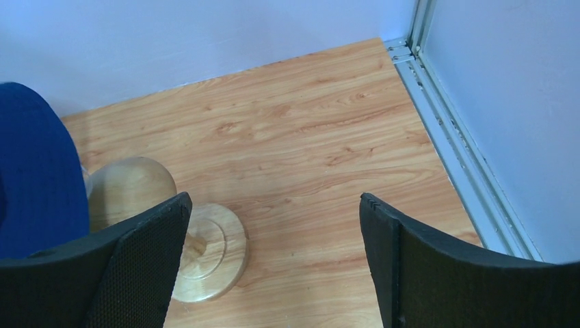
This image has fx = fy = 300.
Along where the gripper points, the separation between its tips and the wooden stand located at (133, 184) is 8.4 centimetres.
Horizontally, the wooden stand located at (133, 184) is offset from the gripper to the left.
